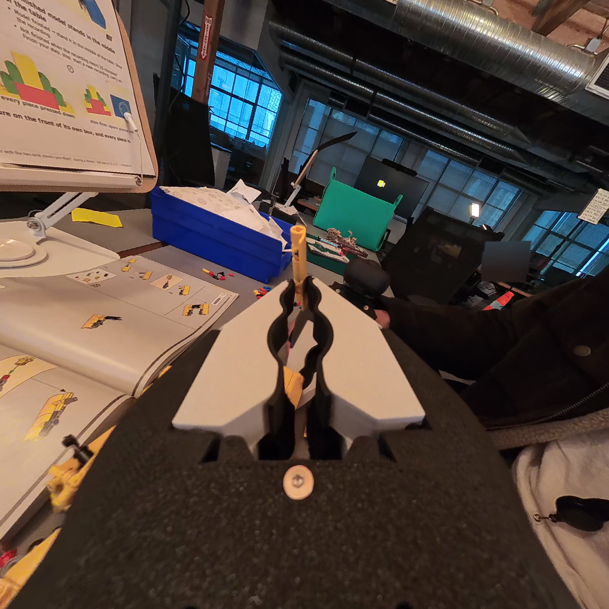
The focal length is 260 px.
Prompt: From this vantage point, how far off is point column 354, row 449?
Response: 5.8 centimetres

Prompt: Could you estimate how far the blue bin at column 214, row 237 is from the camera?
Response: 51.7 centimetres

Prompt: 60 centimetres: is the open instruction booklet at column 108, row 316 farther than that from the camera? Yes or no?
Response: no

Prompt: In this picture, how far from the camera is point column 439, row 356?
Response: 42.8 centimetres

